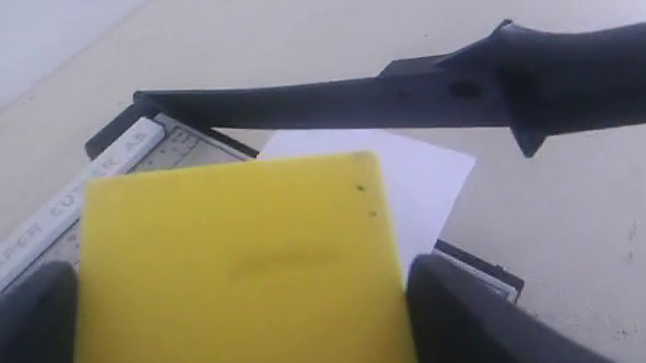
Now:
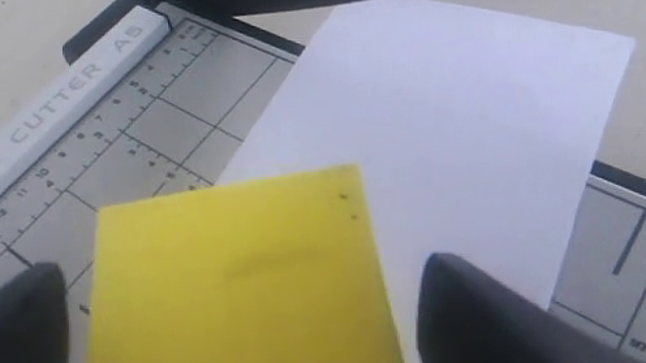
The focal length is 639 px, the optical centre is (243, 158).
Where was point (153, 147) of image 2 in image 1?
hidden
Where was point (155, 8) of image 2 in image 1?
[154, 118]
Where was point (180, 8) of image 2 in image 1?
[172, 118]
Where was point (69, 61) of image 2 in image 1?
[91, 157]
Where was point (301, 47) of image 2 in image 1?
[257, 152]
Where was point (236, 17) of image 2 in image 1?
[213, 128]
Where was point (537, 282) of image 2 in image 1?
hidden
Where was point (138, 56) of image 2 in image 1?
[142, 154]
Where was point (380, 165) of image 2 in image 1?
hidden
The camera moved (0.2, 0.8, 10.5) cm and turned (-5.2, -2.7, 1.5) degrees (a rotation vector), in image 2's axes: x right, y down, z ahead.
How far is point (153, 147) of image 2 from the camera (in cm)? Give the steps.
Match in image 1: hidden, so can't triangulate
Depth by eye ~ 24.5 cm
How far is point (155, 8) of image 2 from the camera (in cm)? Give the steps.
Match in image 1: (154, 118)
Lens distortion: small
Corrected for the turn = (154, 118) rotated by (5.2, 2.7, -1.5) degrees = (182, 62)
Shift in y = 62 - 8 = 54 px
Pixels from centre = 62 - 158 = -96 px
Depth = (focal length * move down - pixels from centre * move ahead) / shift = (639 * 0.8 - (-96) * 10.5) / 54 = (511.2 - (-1008)) / 54 = 1519.2 / 54 = 28.1 cm
